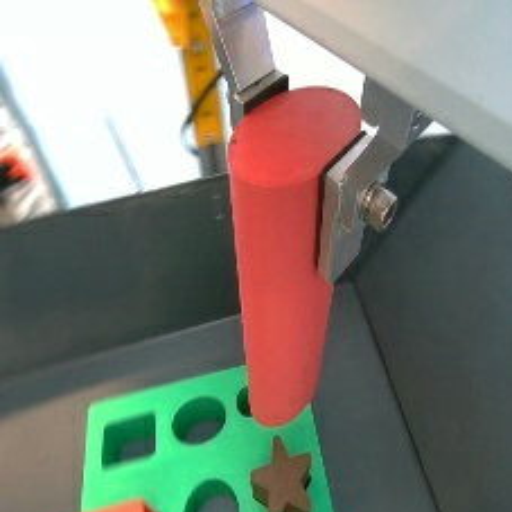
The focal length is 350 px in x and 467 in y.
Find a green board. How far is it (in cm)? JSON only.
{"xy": [136, 443], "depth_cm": 39.7}
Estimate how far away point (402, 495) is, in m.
0.381
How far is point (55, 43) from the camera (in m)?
0.340
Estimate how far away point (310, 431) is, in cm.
36.1
